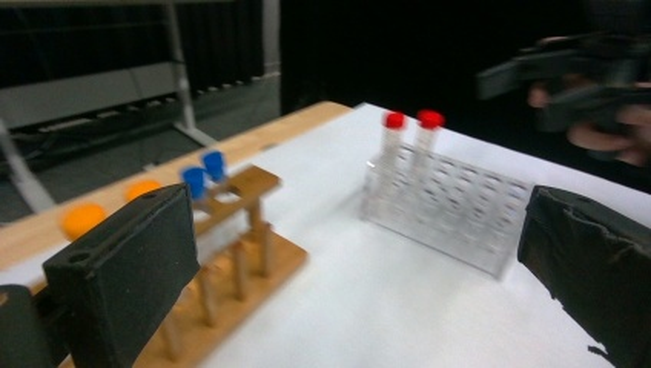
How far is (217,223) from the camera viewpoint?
0.244m

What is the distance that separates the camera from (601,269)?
0.064m

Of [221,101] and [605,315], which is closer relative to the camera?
[605,315]

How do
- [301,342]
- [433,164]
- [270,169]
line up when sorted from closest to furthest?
[301,342], [433,164], [270,169]

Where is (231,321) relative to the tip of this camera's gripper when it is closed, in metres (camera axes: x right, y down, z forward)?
(-0.081, 0.096, 0.137)

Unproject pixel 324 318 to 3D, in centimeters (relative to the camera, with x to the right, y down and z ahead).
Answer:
(-0.1, 11.1, 27.5)

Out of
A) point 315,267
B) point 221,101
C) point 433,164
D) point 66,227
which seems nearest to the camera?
point 66,227

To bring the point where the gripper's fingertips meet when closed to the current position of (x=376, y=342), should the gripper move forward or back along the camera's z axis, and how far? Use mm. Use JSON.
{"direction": "forward", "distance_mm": 147}

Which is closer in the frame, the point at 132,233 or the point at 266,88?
the point at 132,233

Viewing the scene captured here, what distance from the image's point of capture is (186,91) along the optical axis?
1.686 m

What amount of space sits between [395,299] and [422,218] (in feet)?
0.298

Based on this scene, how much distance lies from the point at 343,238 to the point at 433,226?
0.308ft

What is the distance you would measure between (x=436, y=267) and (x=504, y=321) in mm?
72

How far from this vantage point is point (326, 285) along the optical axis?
0.303 metres

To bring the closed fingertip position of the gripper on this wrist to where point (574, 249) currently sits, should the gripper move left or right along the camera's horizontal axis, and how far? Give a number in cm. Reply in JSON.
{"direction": "right", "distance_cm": 4.3}

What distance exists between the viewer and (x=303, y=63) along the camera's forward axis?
1.518 m

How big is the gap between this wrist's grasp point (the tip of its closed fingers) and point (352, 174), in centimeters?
35.4

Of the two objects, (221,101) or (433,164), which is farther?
(221,101)

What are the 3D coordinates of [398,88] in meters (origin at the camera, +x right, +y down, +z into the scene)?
(0.273, -0.361, 1.247)

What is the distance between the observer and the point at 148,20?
5.932 ft

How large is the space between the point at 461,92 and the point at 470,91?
3.6cm

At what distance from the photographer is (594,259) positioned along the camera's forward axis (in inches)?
2.58

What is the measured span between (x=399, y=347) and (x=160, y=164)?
5.167 ft

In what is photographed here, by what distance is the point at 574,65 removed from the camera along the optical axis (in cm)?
28.5

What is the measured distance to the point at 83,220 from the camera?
0.172 m

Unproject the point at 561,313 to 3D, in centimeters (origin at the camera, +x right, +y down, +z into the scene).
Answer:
(20.9, 11.4, 29.3)

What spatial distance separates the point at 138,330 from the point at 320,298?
238 mm
